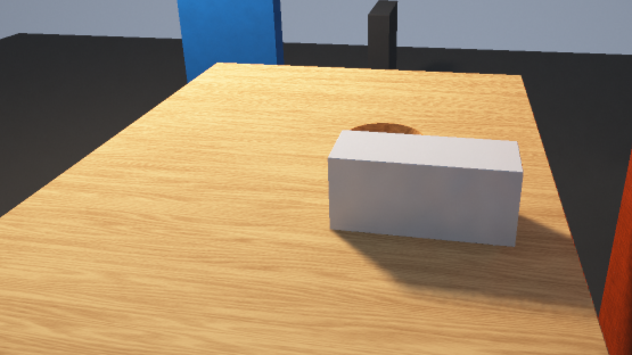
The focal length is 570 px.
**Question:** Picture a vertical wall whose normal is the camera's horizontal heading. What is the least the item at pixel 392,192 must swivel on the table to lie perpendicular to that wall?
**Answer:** 75°

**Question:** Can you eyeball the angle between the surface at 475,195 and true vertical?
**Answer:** 0°

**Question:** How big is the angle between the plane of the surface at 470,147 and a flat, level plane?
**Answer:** 0°

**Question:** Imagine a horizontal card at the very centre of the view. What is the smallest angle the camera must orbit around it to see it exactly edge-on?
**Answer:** 28°

